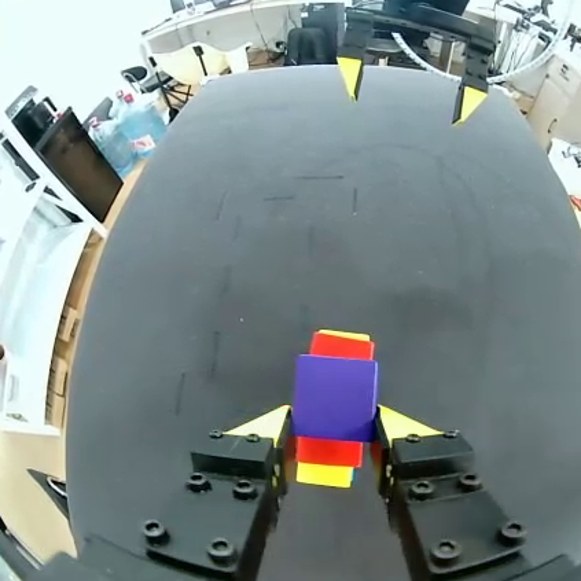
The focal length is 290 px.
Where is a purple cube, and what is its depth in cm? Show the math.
Position in the image: (335, 389)
Edge pixels: (294, 395), (375, 401)
Apparent size = sqrt((375 - 294)**2 + (401 - 395)**2) = 81 px
True size ~ 2.9 cm
Distance = focal length * true size / apparent size = 290 * 2.9 / 81 = 10.4 cm
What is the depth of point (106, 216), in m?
1.33
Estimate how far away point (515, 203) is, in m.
0.32
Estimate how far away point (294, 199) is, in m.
0.32
